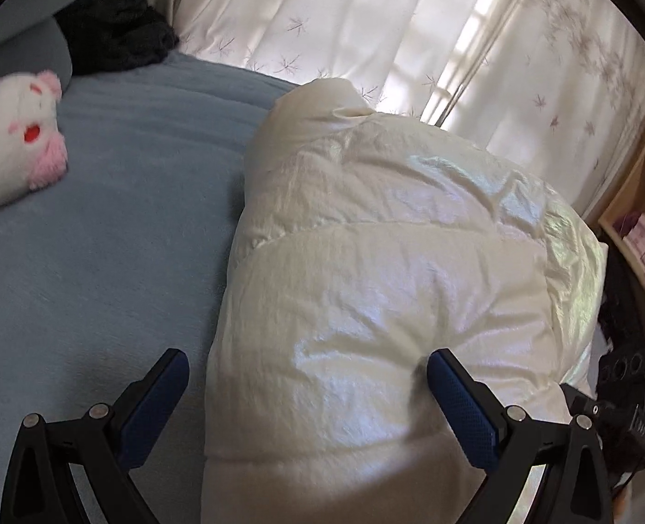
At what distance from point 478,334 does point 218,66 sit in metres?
0.719

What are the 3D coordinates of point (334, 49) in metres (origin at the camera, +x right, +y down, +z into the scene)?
(0.050, -0.688, 0.736)

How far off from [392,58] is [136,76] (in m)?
0.767

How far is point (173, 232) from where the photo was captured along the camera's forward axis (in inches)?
6.96

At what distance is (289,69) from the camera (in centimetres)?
78.8

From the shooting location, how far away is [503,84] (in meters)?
0.724

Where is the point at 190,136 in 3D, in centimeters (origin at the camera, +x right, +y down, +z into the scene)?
(-14.2, -13.9, 26.6)

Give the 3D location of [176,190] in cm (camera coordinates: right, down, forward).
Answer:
(-11.7, -5.9, 20.5)

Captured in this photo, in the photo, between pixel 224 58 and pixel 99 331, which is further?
pixel 224 58

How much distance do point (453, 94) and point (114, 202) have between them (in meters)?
1.063

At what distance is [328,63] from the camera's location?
0.774 metres

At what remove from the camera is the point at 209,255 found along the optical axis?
0.177m

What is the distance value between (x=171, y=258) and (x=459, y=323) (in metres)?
0.169

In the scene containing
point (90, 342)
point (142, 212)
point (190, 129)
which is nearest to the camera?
point (90, 342)

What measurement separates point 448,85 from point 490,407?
3.494 ft

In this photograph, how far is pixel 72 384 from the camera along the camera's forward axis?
3.47 inches

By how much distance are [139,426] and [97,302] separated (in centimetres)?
10.0

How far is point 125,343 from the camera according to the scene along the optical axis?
0.117m

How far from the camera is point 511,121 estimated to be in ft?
2.650

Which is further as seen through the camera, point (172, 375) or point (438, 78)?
point (438, 78)

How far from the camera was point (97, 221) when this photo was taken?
15.5 cm

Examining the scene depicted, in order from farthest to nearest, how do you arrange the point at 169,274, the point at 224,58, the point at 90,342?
1. the point at 224,58
2. the point at 169,274
3. the point at 90,342

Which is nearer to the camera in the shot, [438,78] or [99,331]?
[99,331]
